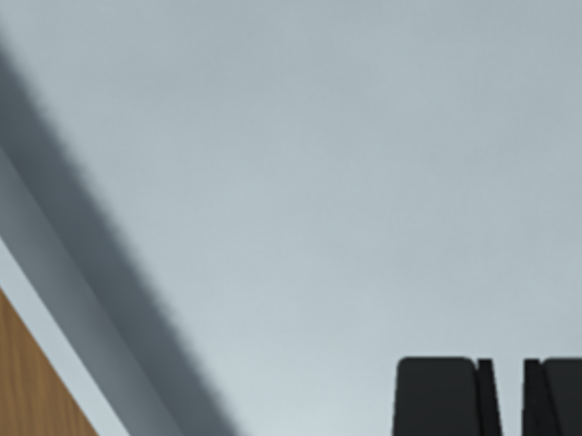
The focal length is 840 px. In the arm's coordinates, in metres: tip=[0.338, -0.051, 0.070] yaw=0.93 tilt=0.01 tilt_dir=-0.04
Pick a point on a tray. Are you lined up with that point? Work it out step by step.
Tray: at (429, 116)
Going straight down, the gripper lands at: (468, 173)
Error right in the image ≈ -0.011 m
Error up in the image ≈ 0.014 m
Image right, in the arm's axes = (cos(yaw), sin(yaw)) = (cos(0.93), sin(0.93)) = (0.598, 0.802)
Image up, in the arm's axes = (-sin(yaw), cos(yaw)) = (-0.802, 0.598)
Move = error right × image right + error up × image up = -0.011 × (0.598, 0.802) + 0.014 × (-0.802, 0.598) = (-0.018, 0.000) m
New position = tip + move = (0.338, -0.051) + (-0.018, 0.000) = (0.320, -0.051) m
Length of the move = √((-0.018)² + 0.000²) = 0.018 m
Lined up (within 0.02 m)? 0.018 < 0.02, so yes
